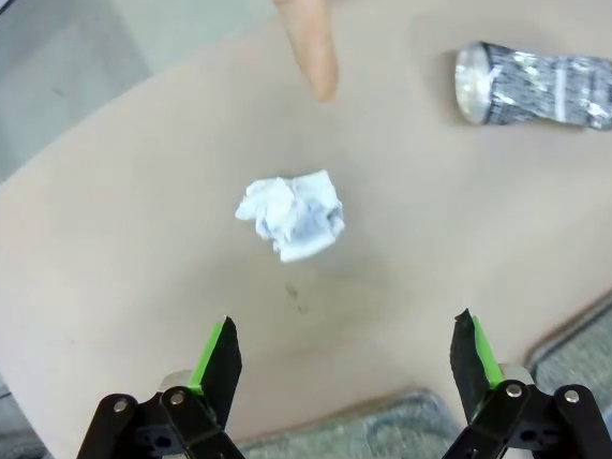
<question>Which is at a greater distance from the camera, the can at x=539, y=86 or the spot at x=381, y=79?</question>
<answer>spot at x=381, y=79</answer>
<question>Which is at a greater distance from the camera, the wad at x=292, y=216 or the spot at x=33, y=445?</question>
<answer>spot at x=33, y=445</answer>
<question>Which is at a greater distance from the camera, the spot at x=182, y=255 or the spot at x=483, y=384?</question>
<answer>spot at x=182, y=255</answer>
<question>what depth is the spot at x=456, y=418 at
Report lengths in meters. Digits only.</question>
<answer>0.255</answer>
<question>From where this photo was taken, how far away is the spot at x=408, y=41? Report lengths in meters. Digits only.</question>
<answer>0.227</answer>
